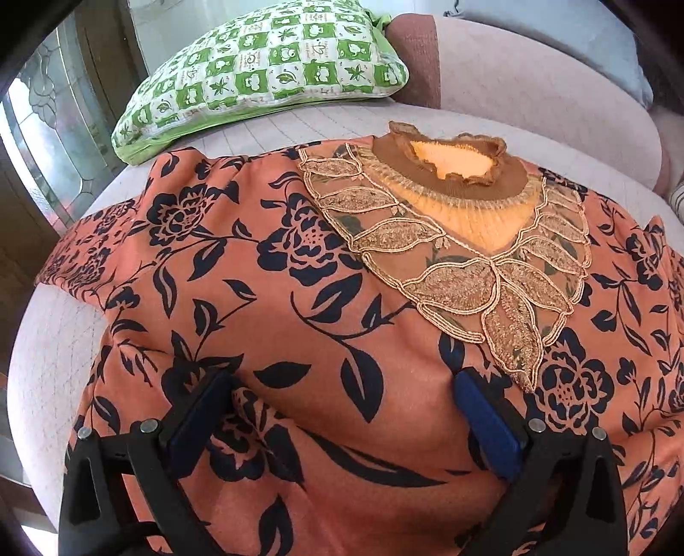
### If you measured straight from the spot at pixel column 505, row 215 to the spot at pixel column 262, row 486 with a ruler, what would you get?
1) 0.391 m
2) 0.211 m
2) 0.211 m

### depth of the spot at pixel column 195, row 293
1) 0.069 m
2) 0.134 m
2) 0.134 m

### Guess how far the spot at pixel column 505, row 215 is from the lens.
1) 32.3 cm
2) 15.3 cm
2) 15.3 cm

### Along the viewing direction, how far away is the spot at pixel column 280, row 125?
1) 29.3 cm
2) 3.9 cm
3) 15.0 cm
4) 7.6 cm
1) 29.3 cm

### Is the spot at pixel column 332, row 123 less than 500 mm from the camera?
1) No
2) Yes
2) Yes

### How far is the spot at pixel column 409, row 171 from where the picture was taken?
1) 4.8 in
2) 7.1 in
2) 7.1 in

